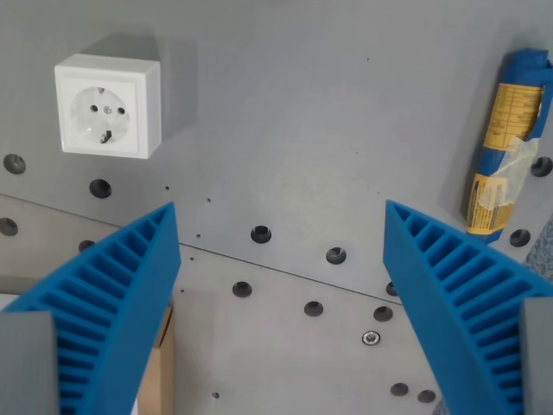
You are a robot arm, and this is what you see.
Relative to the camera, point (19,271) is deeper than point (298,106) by 0.068 m.
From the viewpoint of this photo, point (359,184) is 0.437 m away.
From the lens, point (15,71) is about 0.398 m away.
